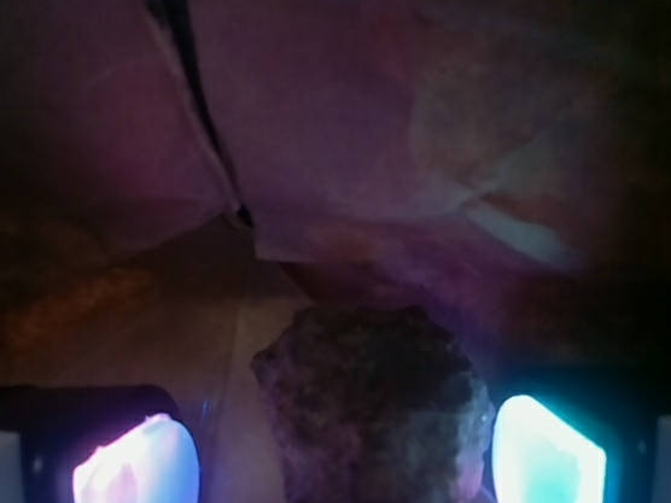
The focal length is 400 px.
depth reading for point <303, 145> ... 2.4 in
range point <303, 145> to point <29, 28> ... 1.5 in
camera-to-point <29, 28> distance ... 1.8 in
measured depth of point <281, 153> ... 2.4 in
